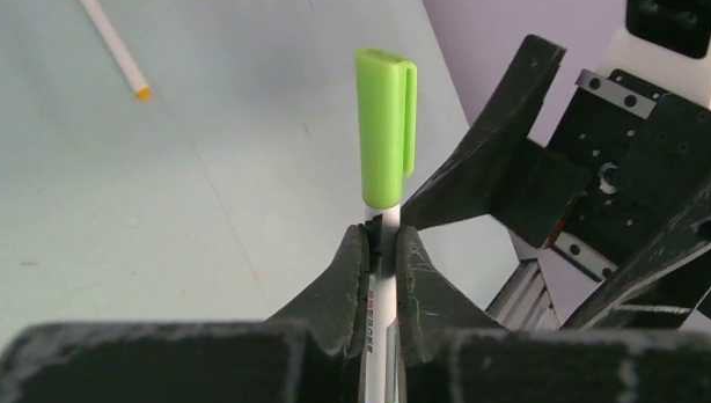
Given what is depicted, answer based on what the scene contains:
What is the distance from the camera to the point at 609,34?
0.59 metres

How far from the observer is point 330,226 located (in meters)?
0.43

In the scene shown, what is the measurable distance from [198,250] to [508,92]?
219 millimetres

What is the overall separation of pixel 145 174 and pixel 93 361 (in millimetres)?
307

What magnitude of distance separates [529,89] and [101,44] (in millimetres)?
259

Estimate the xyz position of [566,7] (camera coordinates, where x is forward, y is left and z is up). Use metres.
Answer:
(0.612, -0.274, 0.251)

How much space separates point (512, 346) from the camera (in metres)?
0.03

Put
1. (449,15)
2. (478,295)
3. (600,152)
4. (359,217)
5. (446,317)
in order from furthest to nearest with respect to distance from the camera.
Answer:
(449,15) → (478,295) → (359,217) → (600,152) → (446,317)

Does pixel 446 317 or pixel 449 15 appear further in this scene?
pixel 449 15

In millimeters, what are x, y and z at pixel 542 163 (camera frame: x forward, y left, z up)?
(253, -98, 20)

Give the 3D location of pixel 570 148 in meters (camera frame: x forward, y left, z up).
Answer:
(0.251, -0.112, 0.027)

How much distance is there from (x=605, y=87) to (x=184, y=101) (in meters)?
0.27

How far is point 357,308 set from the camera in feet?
0.30

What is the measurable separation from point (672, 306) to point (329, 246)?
0.27m

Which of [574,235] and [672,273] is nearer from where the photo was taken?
[672,273]

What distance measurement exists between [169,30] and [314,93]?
13.9 centimetres

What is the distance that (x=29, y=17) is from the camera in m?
0.29

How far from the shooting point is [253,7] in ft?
1.39

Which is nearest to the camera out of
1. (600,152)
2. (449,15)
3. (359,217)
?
(600,152)

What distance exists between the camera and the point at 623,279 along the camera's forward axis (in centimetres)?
18.2

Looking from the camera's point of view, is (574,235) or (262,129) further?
(262,129)

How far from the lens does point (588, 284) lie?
0.71 metres

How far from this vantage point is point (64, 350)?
36 mm
